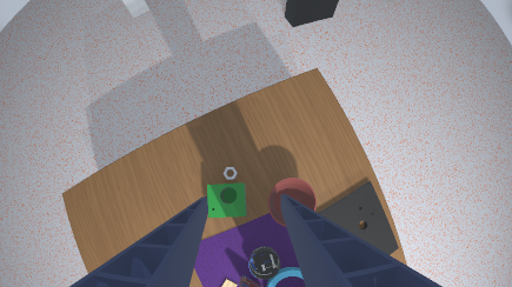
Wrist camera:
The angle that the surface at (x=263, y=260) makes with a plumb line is 90 degrees.
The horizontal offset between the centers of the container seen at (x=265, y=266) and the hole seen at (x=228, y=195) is 154mm.
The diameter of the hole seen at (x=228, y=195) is 32mm.
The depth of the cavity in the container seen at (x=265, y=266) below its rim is 33mm.
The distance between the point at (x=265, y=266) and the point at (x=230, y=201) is 157mm.
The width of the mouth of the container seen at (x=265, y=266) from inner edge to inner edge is 60mm.
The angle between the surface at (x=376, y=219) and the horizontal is 0 degrees.
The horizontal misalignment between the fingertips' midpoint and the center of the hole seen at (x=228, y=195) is 44mm.
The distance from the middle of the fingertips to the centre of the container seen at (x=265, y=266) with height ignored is 133mm.
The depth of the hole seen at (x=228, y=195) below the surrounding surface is 48mm.
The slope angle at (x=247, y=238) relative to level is 0 degrees.
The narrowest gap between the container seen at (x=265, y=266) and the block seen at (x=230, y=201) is 75mm.
